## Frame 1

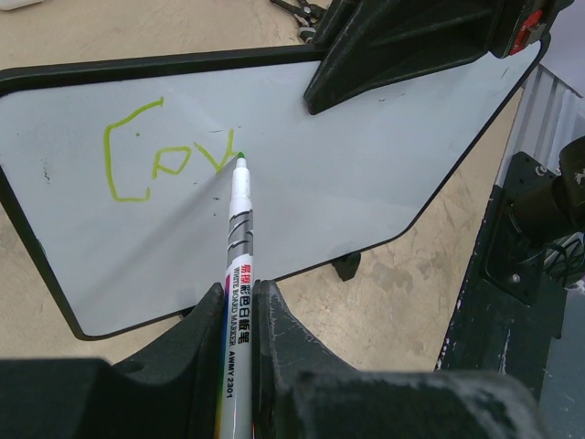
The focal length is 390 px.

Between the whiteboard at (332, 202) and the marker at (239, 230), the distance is 125 millimeters.
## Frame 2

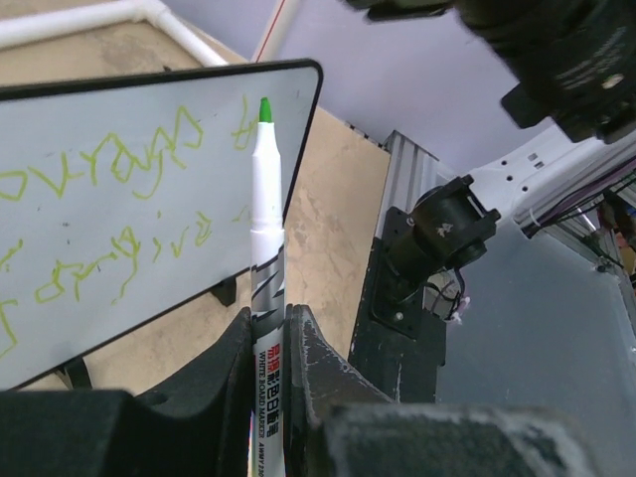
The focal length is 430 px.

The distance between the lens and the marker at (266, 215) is 116 millimeters.
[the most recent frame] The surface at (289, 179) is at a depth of 382 millimeters.
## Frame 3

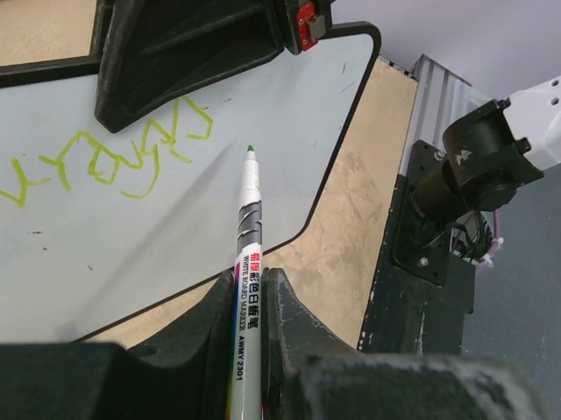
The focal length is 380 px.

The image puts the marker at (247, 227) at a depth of 148 millimeters.
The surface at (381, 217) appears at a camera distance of 449 millimeters.
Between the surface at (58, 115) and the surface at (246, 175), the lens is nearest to the surface at (58, 115).
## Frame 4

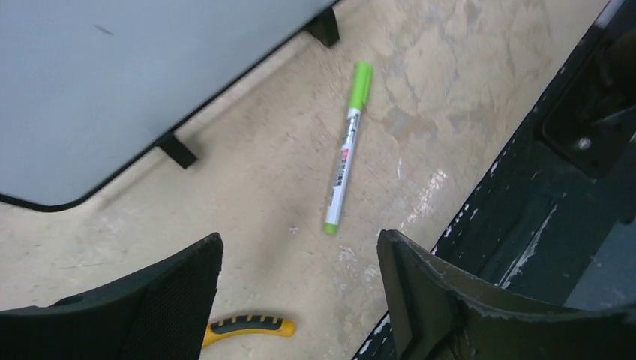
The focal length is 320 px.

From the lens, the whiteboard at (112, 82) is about 176 millimeters away.
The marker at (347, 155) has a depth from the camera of 252 millimeters.
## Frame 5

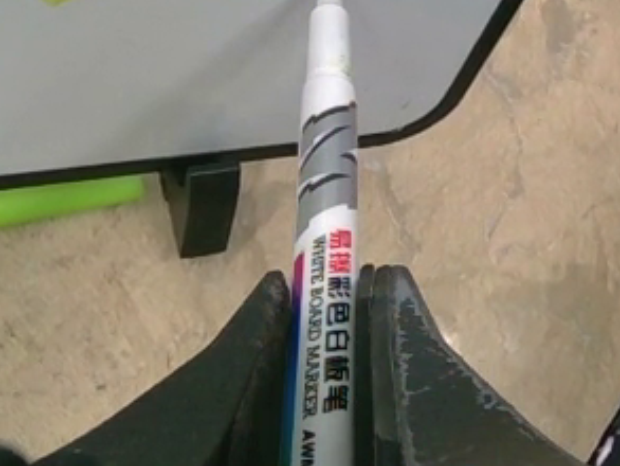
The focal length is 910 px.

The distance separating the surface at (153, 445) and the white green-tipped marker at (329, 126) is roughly 83 millimeters.
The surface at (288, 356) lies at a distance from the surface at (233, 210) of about 142 millimeters.
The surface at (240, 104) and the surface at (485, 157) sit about 102 millimeters from each other.
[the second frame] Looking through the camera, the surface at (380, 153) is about 720 millimeters away.
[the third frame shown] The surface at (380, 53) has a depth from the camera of 650 millimeters.
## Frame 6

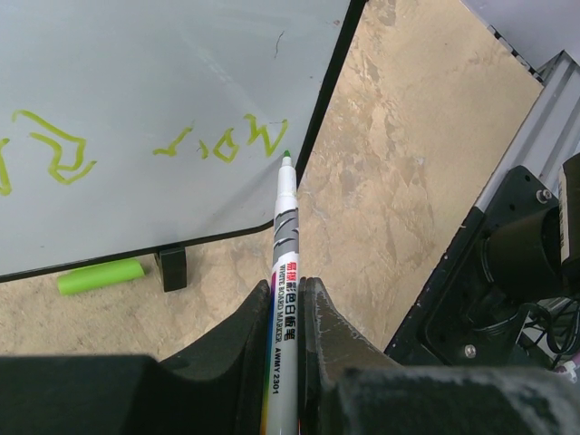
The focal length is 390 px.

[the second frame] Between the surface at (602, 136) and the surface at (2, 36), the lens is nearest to the surface at (602, 136).
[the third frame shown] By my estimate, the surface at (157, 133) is 177 millimeters from the camera.
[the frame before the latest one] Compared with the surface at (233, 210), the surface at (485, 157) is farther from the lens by 40 millimeters.
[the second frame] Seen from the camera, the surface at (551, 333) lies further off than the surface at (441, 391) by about 179 millimeters.
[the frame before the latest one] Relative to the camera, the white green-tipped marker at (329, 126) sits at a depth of 152 millimeters.
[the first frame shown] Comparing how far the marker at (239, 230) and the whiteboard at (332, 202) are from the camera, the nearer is the marker.
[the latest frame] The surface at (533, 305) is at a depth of 287 millimeters.
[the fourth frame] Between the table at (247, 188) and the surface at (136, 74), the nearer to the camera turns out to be the surface at (136, 74).
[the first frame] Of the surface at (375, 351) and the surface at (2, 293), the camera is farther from the surface at (375, 351).
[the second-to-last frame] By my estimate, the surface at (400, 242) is 273 millimeters from the camera.
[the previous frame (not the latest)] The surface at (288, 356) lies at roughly 108 millimeters from the camera.
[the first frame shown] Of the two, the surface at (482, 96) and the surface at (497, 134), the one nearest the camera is the surface at (482, 96).
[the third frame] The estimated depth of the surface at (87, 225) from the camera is 190 millimeters.
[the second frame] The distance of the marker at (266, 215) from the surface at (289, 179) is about 271 millimeters.
